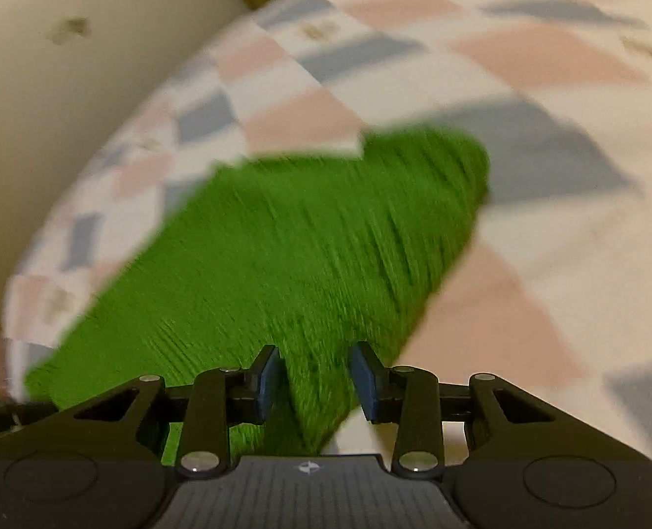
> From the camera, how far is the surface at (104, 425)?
It's roughly 5.9 cm from the lens.
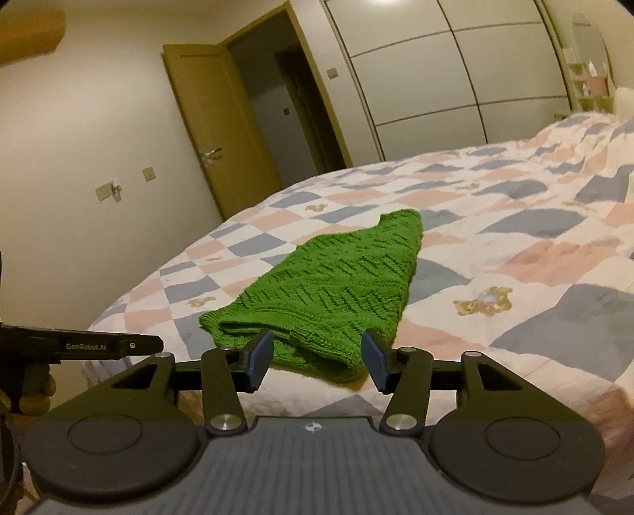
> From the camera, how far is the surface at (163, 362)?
It's roughly 8.1 cm from the lens.
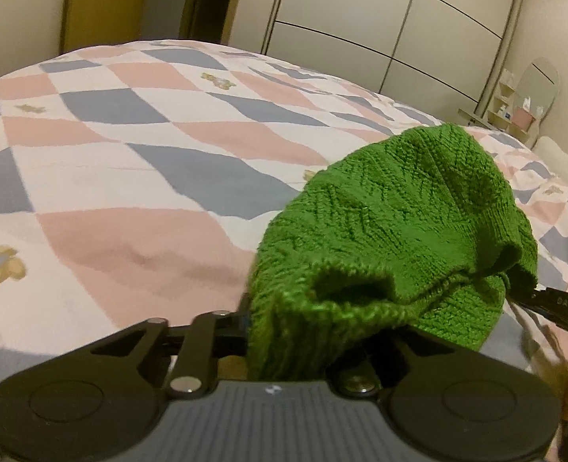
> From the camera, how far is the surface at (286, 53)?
It's roughly 182.4 cm from the lens.
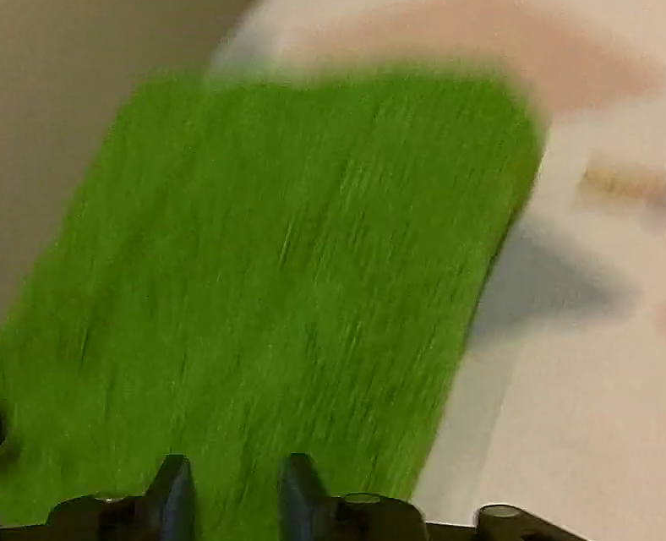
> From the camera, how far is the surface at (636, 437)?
It's roughly 18.4 cm from the lens.
